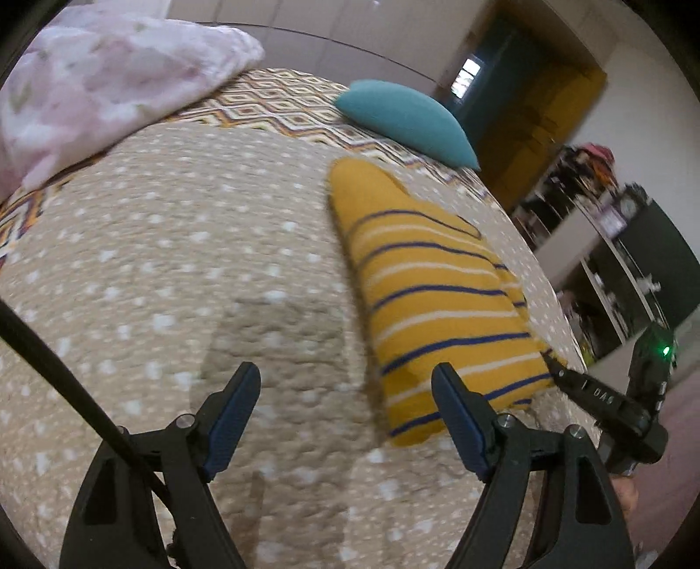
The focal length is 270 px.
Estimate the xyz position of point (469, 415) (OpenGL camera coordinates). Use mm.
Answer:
(39, -39, -75)

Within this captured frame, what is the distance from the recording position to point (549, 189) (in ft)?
5.230

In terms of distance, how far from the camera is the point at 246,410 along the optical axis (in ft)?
0.296

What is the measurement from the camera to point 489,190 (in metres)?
2.347

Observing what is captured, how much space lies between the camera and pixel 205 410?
0.241 feet

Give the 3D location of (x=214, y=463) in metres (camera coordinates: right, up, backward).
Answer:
(-0.038, -0.048, -0.060)

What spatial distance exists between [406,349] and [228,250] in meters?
0.178

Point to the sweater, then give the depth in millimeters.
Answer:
(429, 298), 192 millimeters

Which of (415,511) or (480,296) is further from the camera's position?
(480,296)

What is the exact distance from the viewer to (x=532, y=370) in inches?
7.30

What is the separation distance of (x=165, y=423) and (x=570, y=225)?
196.1cm

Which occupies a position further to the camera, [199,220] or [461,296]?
[199,220]

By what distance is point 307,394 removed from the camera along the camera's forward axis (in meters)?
0.182

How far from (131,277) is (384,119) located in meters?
0.635

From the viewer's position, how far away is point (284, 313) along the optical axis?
0.215 m

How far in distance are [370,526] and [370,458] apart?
0.053m

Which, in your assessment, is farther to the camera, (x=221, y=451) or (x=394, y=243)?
(x=394, y=243)

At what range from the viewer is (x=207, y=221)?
0.796ft
